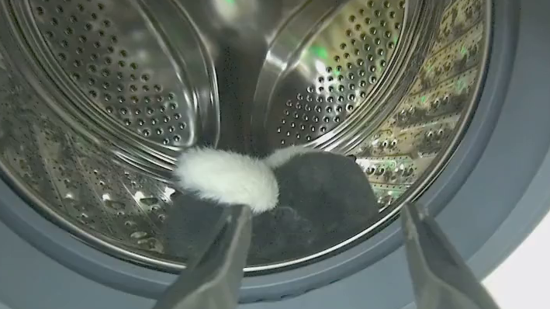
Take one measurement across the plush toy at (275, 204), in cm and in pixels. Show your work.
Actual span ~ 18.3 cm
Edges: (172, 207), (377, 203)
Span in the image = sqrt((377 - 172)**2 + (207 - 203)**2) = 205 px
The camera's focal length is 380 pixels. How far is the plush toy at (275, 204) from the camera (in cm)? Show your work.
Depth = focal length * actual span / span in the image = 380 * 18.3 / 205 = 33.9 cm
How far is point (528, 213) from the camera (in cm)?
22.1
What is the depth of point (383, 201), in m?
0.343
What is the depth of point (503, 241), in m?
0.232
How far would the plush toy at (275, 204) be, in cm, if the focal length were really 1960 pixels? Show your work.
Depth = focal length * actual span / span in the image = 1960 * 18.3 / 205 = 175.0 cm
